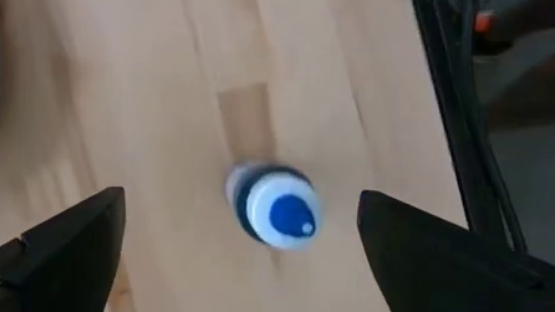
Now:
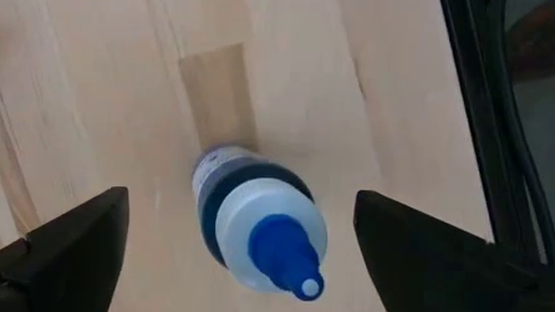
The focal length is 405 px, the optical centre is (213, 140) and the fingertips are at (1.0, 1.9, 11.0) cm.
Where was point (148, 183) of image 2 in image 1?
[190, 186]
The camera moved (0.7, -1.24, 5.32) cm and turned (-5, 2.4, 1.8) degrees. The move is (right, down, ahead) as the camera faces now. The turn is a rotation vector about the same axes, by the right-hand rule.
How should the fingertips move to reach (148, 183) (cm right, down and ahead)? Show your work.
Match in image 1: (190, 186)
Lens distortion: small
Corrected for the turn = (190, 186) rotated by (5, -2.4, -1.8) degrees = (174, 152)
Shift in y = 152 - 183 = -31 px
Pixels from centre = 152 - 140 = 12 px
Depth = (focal length × move down - pixels from centre × move ahead) / shift = (405 × (-1.24) - 12 × 5.32) / (-31) = (-502.2 - 63.84) / (-31) = -566.04 / (-31) = 18.3 cm
Right of the camera = (x - centre x) × depth / focal length = (148 - 213) × 18.3 / 405 = -2.9 cm
Down from the camera = (y - centre y) × depth / focal length = (183 - 140) × 18.3 / 405 = 1.9 cm
From the fingertips = (right, down, depth) - fingertips = (-2.9, 1.9, 18.3) - (1.0, 1.9, 11.0) = (-3.9, 0.0, 7.3) cm
Is that point where the fingertips would close? no
